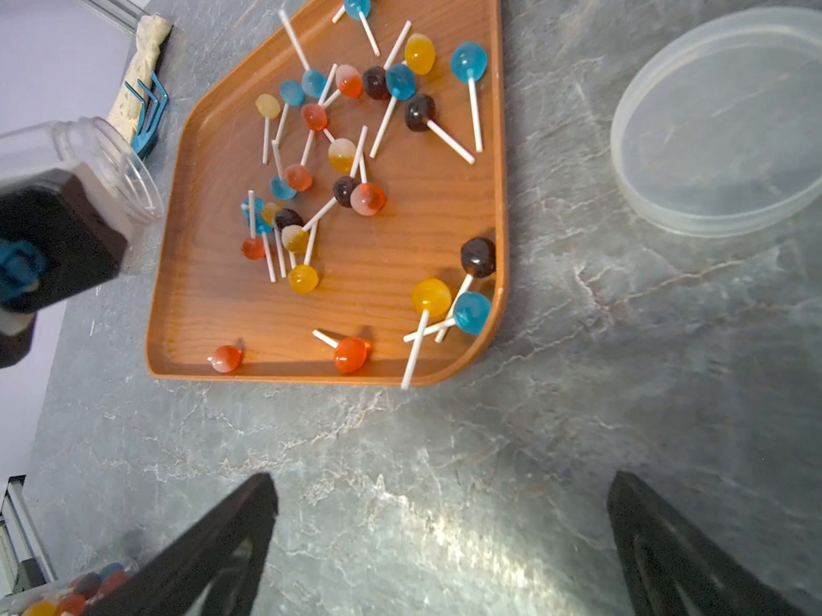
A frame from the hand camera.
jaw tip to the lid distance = 13.0 centimeters
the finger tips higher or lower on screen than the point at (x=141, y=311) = lower
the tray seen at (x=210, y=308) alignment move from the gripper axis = left: 16.8 centimeters, down: 2.9 centimeters
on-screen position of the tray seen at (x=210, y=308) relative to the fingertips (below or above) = above
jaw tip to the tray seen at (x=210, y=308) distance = 23.2 centimeters
